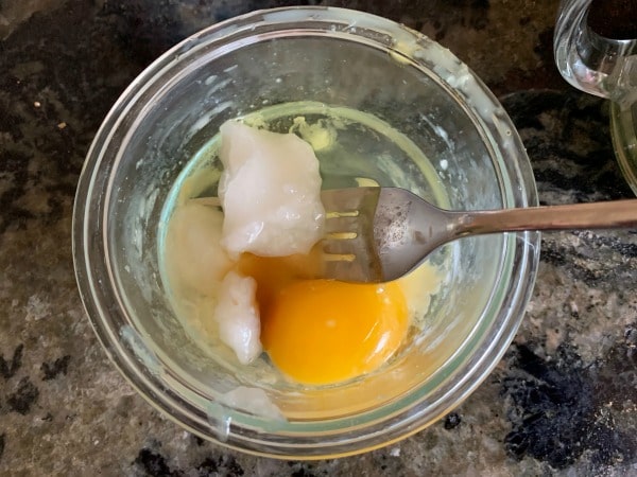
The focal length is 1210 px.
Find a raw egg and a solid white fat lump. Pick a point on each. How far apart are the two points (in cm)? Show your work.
Raw egg: at (332, 329), depth ~ 33.4 cm
Solid white fat lump: at (269, 192), depth ~ 33.2 cm
Difference in the image plane ~ 4.2 cm
Depth difference = 33.4 - 33.2 = 0.2 cm
Distance = sqrt(difference in the image plane**2 + depth difference**2) = sqrt(4.2**2 + 0.2**2) = 4.2 cm
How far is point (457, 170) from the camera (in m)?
0.341
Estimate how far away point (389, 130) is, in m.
0.355
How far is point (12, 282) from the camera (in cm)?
35.2
